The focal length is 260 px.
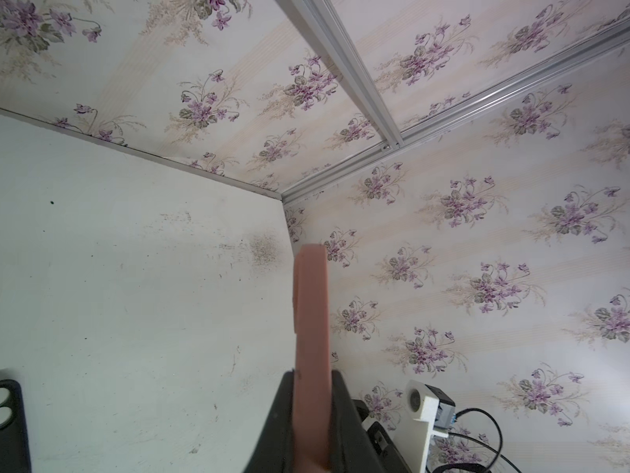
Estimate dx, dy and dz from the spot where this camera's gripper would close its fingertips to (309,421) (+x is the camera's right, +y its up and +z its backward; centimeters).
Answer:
(0.0, 0.2, 2.1)

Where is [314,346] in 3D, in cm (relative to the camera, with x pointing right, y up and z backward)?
(0.0, -3.2, -8.3)

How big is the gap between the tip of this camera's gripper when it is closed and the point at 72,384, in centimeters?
38.5

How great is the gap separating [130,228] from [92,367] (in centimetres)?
19.1

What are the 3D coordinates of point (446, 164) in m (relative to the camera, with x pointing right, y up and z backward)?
(0.354, 0.181, -0.715)

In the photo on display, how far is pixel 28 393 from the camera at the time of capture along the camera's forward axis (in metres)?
0.286

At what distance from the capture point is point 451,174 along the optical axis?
0.708m

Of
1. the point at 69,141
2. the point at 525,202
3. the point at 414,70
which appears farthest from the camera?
the point at 525,202

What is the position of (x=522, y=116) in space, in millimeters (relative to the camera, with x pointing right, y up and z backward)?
(500, 269, -640)

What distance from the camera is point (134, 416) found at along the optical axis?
0.362 meters

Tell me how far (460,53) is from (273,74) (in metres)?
0.372

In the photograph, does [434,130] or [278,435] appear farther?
[434,130]

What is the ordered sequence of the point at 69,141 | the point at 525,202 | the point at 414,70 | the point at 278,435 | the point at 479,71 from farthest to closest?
the point at 525,202, the point at 479,71, the point at 414,70, the point at 69,141, the point at 278,435

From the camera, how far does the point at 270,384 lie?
23.32 inches

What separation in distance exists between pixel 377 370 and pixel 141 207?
715 millimetres

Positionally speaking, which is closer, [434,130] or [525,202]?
[525,202]

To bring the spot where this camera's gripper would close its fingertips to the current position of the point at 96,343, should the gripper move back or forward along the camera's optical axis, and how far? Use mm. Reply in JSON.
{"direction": "forward", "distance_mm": 254}

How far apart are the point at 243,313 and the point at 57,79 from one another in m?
0.464

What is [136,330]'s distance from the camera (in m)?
0.393

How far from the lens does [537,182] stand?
24.67 inches

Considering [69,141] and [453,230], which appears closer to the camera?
[69,141]

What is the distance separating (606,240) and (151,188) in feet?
3.049

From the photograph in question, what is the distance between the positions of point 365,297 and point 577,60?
0.714m

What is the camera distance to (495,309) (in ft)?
2.160

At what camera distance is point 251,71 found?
1.463ft

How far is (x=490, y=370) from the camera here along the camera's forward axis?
25.90 inches

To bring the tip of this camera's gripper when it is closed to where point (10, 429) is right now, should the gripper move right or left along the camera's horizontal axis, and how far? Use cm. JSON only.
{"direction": "left", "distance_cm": 30.6}
